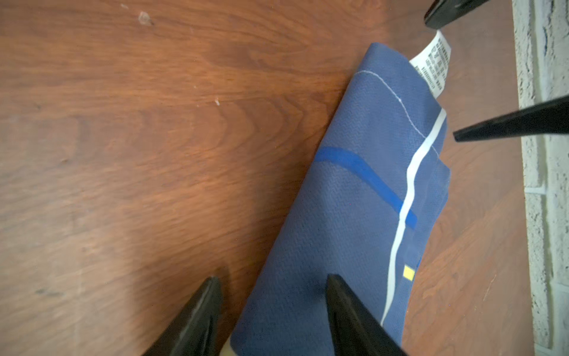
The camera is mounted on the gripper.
- the spot at pixel (59, 112) depth value (inches): 2.9
- camera proximity the spot at pixel (353, 199) vs the spot at pixel (161, 87): spot at pixel (161, 87)
- lens-to-spot at pixel (156, 235) distance (inches): 3.5
